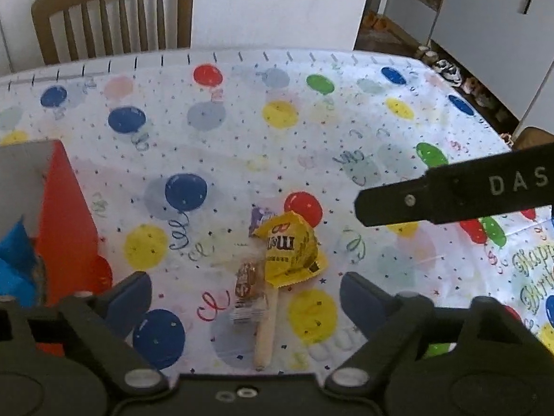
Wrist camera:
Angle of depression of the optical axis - 51 degrees
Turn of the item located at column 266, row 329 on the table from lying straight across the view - 86 degrees
